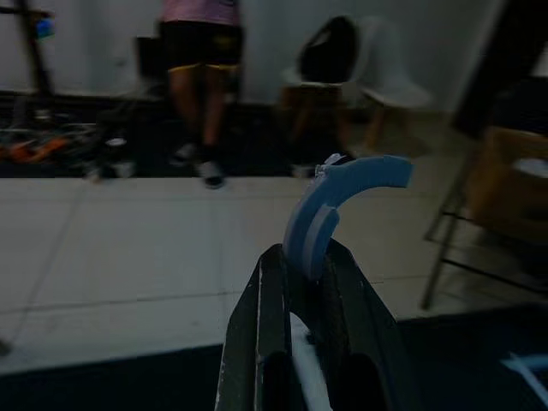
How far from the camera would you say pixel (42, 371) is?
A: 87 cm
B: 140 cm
A

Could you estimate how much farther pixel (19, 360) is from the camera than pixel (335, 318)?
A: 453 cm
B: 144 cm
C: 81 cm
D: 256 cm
C

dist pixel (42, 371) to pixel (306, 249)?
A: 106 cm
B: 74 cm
A

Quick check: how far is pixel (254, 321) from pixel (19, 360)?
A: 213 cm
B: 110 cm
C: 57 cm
B

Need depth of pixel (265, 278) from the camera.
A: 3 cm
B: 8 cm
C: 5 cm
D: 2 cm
B

